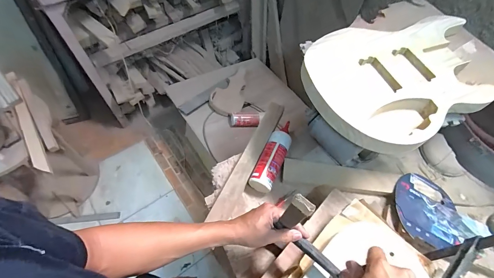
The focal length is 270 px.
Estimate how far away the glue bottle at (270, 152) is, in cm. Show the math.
Endpoints: (288, 121), (257, 191)
Actual span: about 22.6 cm
Apparent span = sqrt((288 - 257)^2 + (191 - 121)^2) = 77 px
Depth = focal length * actual span / apparent span = 270 * 22.6 / 77 = 79.2 cm
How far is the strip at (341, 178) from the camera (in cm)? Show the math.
Endpoints: (282, 169), (394, 185)
Actual span: about 32.5 cm
Apparent span = sqrt((394 - 282)^2 + (185 - 169)^2) = 113 px
Depth = focal length * actual span / apparent span = 270 * 32.5 / 113 = 77.7 cm
